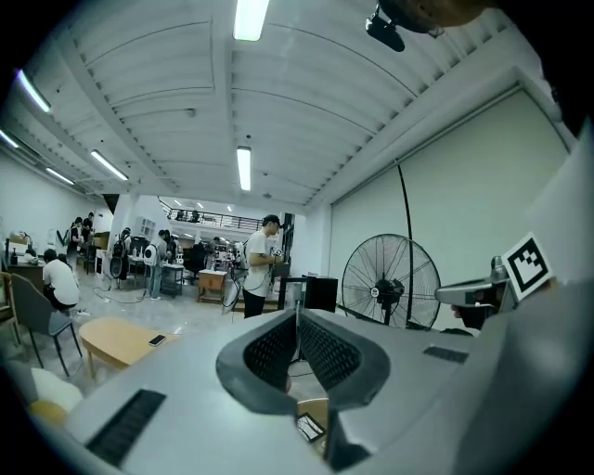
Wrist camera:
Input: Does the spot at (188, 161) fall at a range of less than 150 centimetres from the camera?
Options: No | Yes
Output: No
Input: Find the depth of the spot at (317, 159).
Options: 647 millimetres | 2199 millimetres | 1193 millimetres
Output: 2199 millimetres
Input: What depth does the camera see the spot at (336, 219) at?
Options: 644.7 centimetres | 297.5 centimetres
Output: 297.5 centimetres
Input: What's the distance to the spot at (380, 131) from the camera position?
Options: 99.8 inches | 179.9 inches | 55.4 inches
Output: 55.4 inches
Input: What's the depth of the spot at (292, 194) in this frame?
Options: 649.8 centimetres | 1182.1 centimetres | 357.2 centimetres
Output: 357.2 centimetres
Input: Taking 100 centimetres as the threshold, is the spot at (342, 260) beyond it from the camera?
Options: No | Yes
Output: Yes
